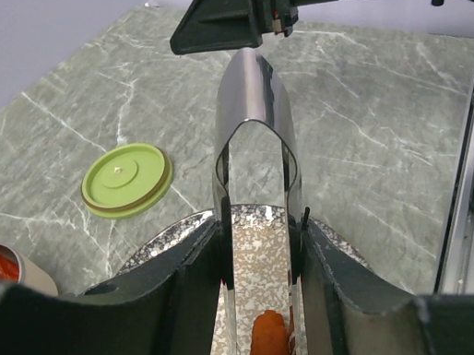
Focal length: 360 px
If the camera swivels sideways, in which direction, left or right, is the green lid lost before it is ever centred? right
Which way should a virtual pan shift the view, right or left, so that the green lid drifts toward the centre? left
